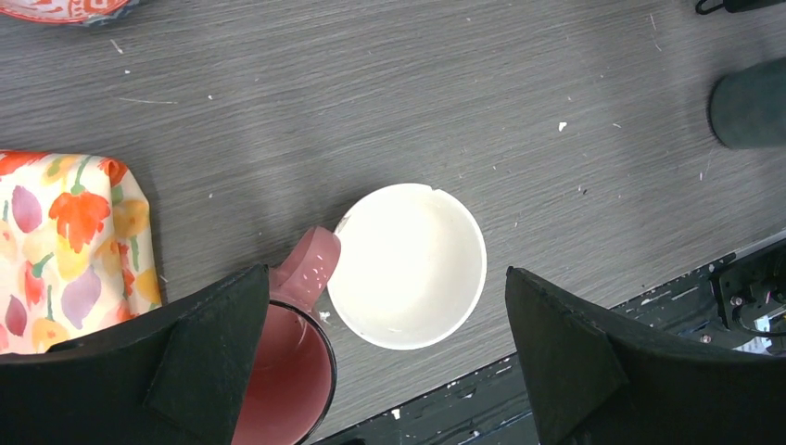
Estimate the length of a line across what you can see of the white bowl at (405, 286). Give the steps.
Real size ~ 11.4 cm
Edge pixels: (396, 349), (420, 184)
Size in pixels = sqrt((420 - 396)**2 + (349 - 184)**2) = 167 px
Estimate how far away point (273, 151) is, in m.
0.308
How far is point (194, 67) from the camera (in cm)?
28.9
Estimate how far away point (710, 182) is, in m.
0.431
